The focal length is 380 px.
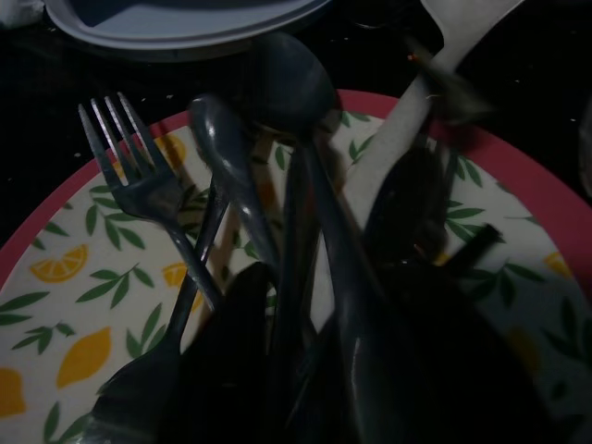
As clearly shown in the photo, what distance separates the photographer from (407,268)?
0.305ft

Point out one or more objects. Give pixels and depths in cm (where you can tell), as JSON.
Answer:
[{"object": "fork", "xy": [153, 208], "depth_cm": 12.9}, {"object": "spoon", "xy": [301, 103]}]

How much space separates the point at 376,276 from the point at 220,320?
3.7cm

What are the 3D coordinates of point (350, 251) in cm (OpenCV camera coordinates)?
(1.3, 0.8, 9.5)

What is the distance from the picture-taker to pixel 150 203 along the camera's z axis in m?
0.130

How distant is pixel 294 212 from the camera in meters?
0.121

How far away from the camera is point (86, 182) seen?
0.536ft

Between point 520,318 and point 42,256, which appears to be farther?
point 42,256

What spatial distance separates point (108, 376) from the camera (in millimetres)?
117

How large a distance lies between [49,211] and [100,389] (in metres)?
0.081

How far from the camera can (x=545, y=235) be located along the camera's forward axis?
0.118 meters

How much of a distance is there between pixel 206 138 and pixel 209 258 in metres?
0.042

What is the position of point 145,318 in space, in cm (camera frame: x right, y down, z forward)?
(-5.2, 3.4, 12.9)

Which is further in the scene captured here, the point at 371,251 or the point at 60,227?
the point at 60,227

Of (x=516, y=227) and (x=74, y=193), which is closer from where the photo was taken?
(x=516, y=227)

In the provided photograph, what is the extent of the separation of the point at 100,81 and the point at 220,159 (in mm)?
140

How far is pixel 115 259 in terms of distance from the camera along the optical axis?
0.141m

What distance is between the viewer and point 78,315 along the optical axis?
0.427 ft
